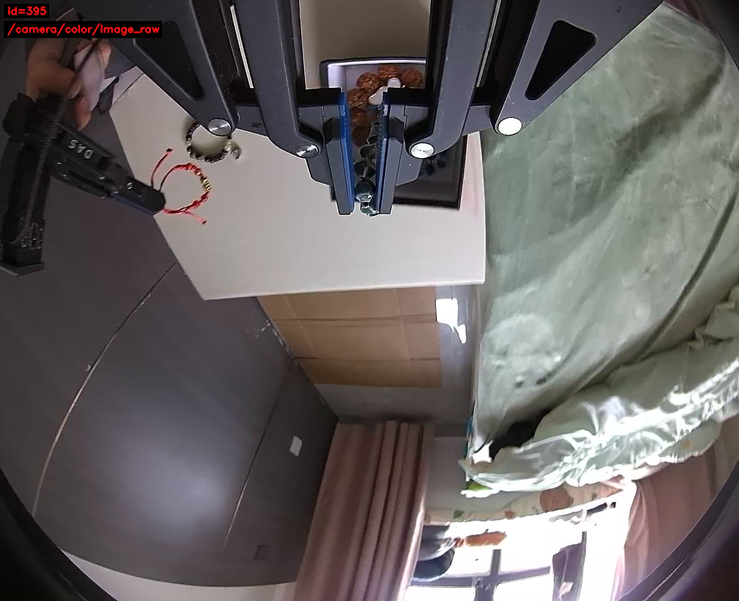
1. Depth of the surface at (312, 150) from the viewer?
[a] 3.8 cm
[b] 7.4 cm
b
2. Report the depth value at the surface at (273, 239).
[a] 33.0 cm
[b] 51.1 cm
a
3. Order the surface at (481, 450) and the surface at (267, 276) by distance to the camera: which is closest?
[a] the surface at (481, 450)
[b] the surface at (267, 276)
b
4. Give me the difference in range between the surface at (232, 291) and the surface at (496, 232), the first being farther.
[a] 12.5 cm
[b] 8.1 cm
a
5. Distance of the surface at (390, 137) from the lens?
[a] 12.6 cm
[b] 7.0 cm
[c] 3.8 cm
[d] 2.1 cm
b
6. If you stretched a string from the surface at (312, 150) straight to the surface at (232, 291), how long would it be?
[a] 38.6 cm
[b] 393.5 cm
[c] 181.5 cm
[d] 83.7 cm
a
